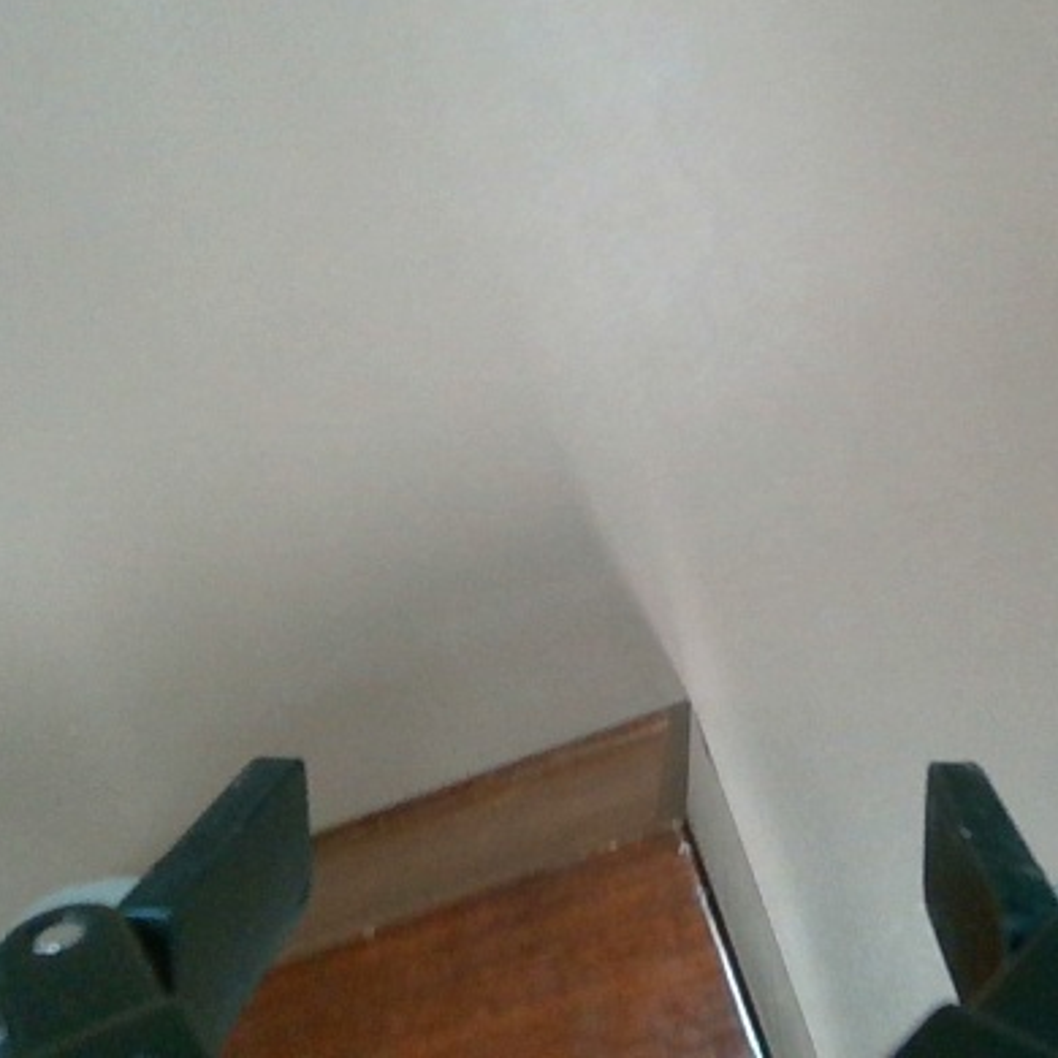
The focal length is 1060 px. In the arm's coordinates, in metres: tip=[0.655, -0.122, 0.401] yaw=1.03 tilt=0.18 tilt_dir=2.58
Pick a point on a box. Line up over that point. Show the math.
Box: at (538, 934)
Going straight down, the gripper lands at: (663, 607)
Gap right in the picture ≈ -0.039 m
Gap up in the picture ≈ -0.091 m
Picture right, in the arm's axes = (cos(yaw), sin(yaw)) = (cos(1.03), sin(1.03)) = (0.515, 0.857)
Picture up, in the arm's axes = (-sin(yaw), cos(yaw)) = (-0.857, 0.515)
Move = gap right × picture right + gap up × picture up = -0.039 × (0.515, 0.857) + (-0.091) × (-0.857, 0.515) = (0.058, -0.080) m
New position = tip + move = (0.655, -0.122) + (0.058, -0.080) = (0.713, -0.202) m
Length of the move = √(0.058² + (-0.080)²) = 0.099 m
Lined up already (within 0.02 m)? 0.099 ≥ 0.02, so no
